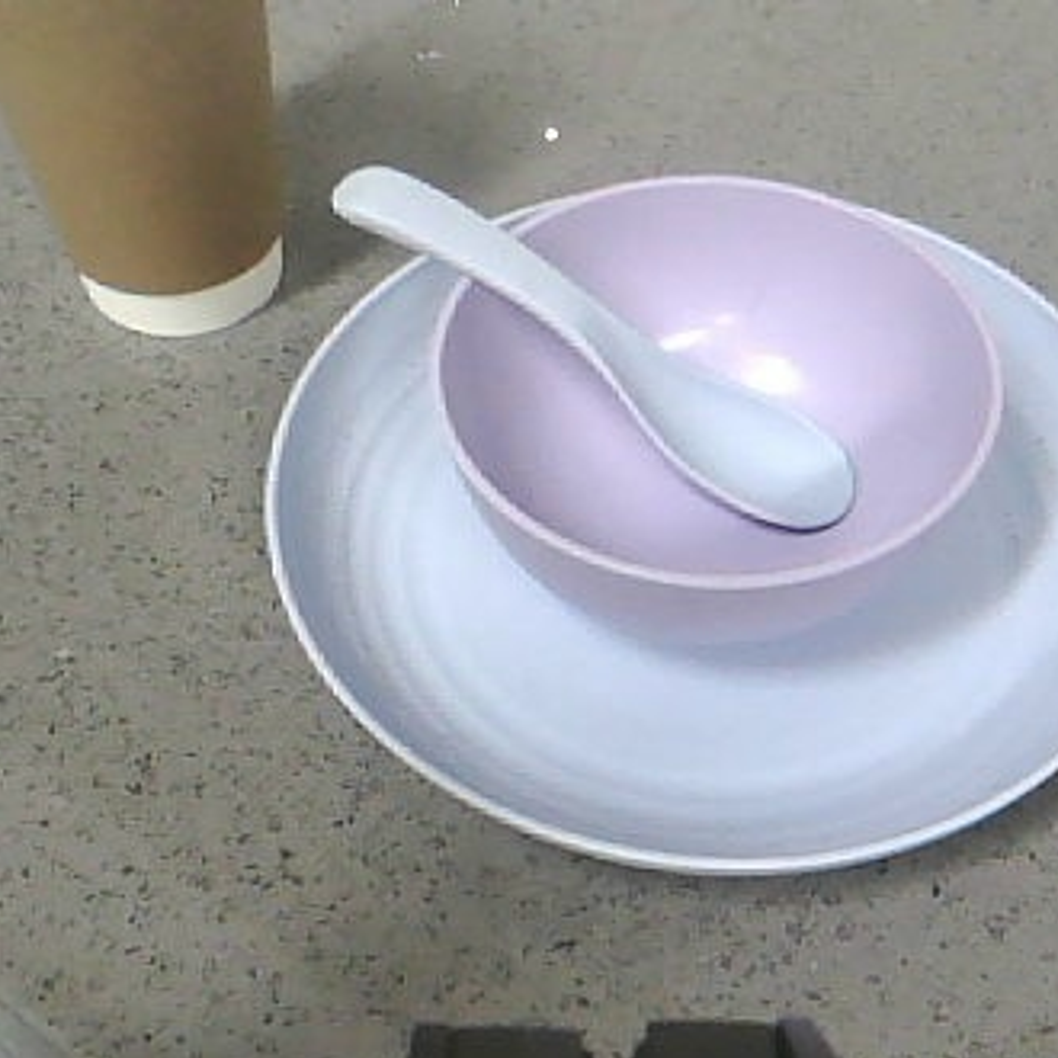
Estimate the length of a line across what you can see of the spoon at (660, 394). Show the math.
Physical size ≈ 14.9 cm
Opposite edges: (334, 191), (845, 510)
Apparent size = √((845 - 334)² + (510 - 191)²) = 602 px
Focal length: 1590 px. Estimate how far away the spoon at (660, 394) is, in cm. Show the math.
Distance = focal length × physical size / apparent size = 1590 × 14.9 / 602 = 39.4 cm
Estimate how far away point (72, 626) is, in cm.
40.5
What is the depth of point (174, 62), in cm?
39.1
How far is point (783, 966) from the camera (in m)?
0.352
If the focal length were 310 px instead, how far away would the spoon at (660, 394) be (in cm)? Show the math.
Distance = focal length × physical size / apparent size = 310 × 14.9 / 602 = 7.7 cm
